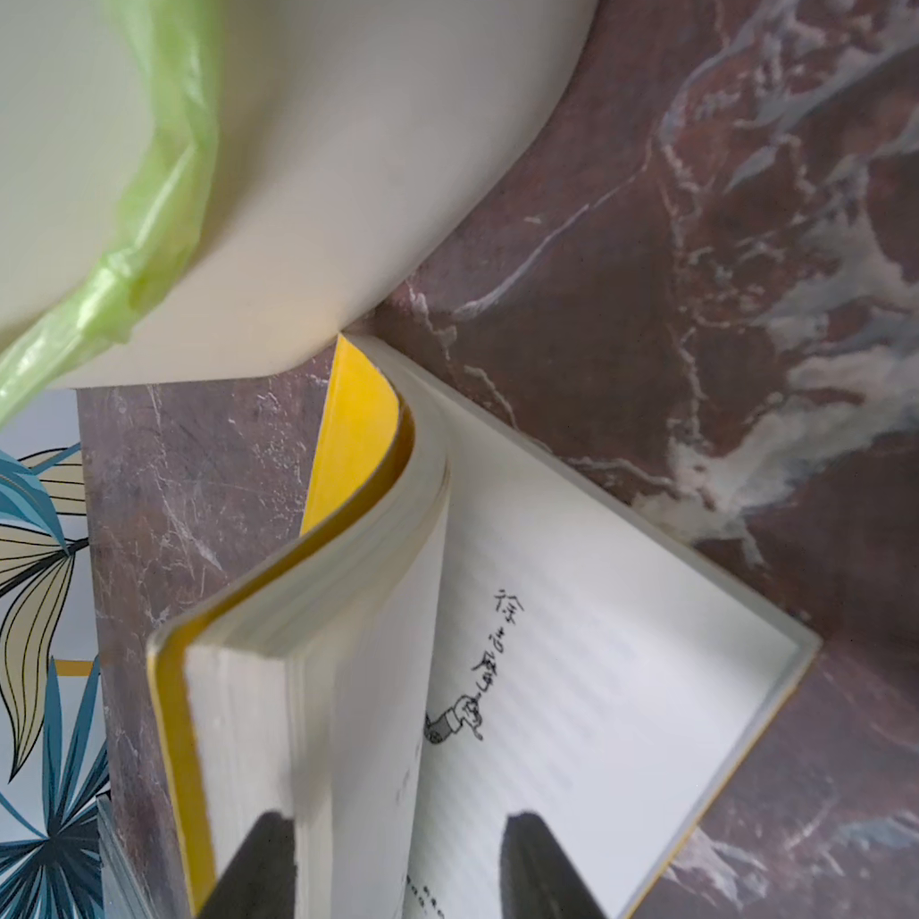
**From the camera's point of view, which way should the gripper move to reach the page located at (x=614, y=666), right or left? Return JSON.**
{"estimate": "right"}

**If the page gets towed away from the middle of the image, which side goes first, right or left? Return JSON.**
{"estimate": "right"}

